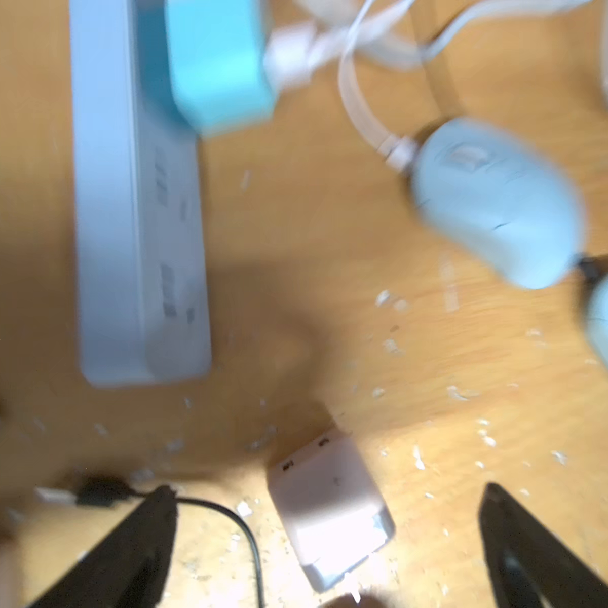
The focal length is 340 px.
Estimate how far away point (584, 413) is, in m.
0.20
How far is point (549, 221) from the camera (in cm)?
16.3
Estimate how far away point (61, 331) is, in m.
0.14
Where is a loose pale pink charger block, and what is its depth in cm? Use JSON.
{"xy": [328, 505], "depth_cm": 13.3}
